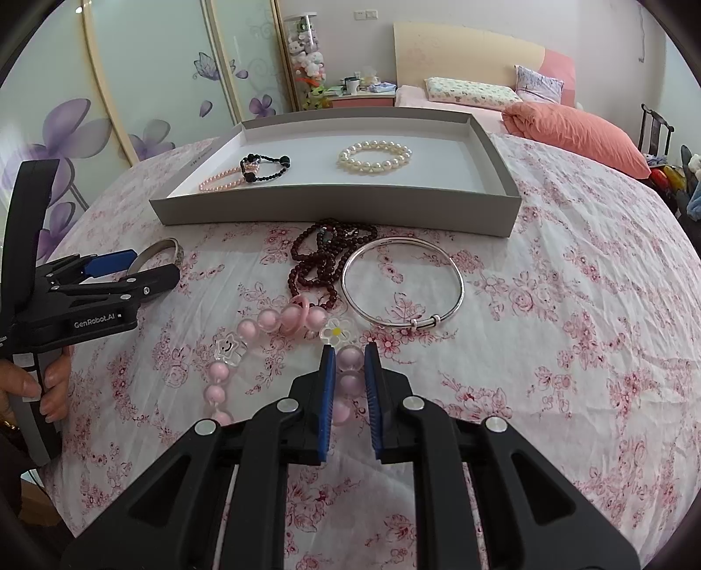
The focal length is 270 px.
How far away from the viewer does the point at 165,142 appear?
2.845ft

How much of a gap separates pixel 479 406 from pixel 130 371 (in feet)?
0.686

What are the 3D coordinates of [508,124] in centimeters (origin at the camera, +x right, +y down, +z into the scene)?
(80.3, -81.4, 102.4)

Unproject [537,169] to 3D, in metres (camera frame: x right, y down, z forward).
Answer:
(0.209, -0.128, 0.228)

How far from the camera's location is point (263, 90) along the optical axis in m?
1.460

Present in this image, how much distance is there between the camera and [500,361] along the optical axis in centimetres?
11.6

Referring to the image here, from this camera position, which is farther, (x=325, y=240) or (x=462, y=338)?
(x=325, y=240)

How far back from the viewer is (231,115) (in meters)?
1.250

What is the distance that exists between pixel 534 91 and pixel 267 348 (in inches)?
88.24

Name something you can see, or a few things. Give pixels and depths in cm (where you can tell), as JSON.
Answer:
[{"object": "thin silver bangle", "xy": [403, 285]}, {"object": "dark red bead strand", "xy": [327, 258]}, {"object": "pink bead bracelet", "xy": [281, 320]}, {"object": "tray", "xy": [338, 212], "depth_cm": 18.3}, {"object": "clear flower charm", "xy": [338, 331]}]

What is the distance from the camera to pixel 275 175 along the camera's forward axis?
0.810 feet

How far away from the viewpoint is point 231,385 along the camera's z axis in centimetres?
12.4

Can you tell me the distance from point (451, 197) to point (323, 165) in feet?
0.490

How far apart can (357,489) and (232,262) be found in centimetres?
16.2

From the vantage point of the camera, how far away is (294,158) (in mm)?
277

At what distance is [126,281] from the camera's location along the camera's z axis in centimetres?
12.5

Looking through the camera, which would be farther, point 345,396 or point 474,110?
point 474,110
